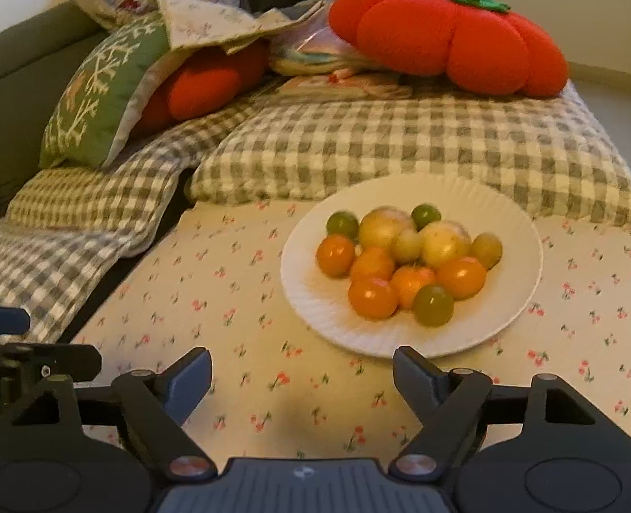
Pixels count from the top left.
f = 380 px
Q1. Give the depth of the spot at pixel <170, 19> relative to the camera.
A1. It's roughly 51.7 cm from the lens.

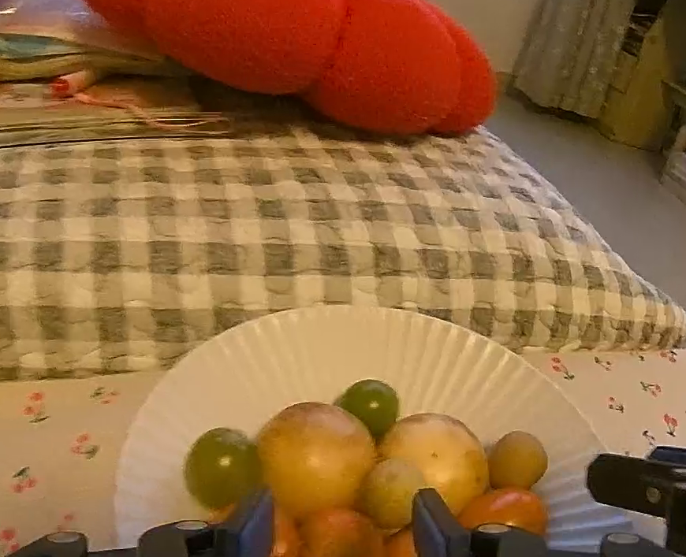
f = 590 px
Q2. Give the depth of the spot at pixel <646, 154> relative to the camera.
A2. It's roughly 215.7 cm from the lens.

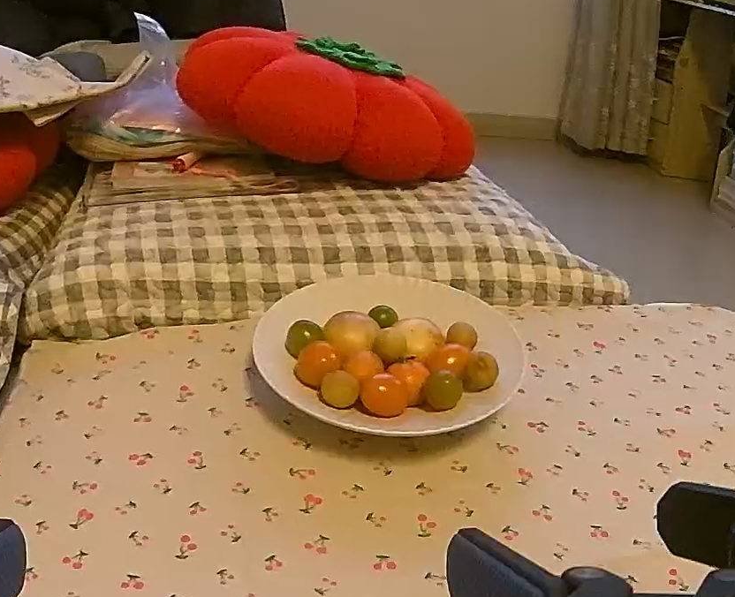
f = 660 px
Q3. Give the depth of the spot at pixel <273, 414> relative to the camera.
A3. It's roughly 49.6 cm from the lens.

